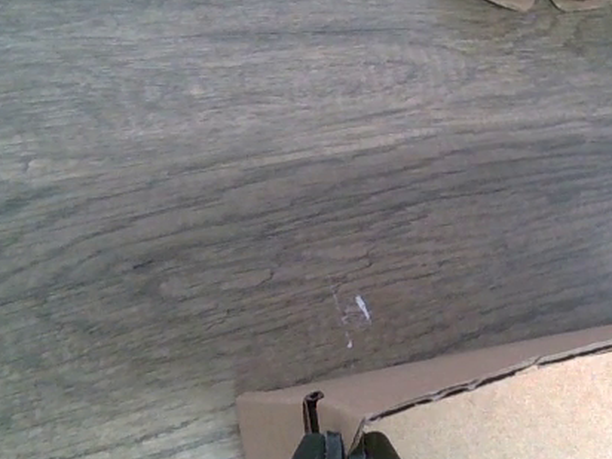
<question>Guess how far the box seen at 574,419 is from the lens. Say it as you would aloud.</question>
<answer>four inches</answer>
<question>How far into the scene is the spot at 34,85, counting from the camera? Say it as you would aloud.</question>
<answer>ten inches</answer>
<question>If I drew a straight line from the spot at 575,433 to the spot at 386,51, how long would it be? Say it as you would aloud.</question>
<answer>nine inches</answer>
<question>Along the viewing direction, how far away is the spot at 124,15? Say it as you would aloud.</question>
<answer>eleven inches</answer>
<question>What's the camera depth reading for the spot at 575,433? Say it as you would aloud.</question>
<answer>four inches</answer>
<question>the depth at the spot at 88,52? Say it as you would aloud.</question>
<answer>eleven inches</answer>
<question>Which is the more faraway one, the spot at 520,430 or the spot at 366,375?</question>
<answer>the spot at 366,375</answer>
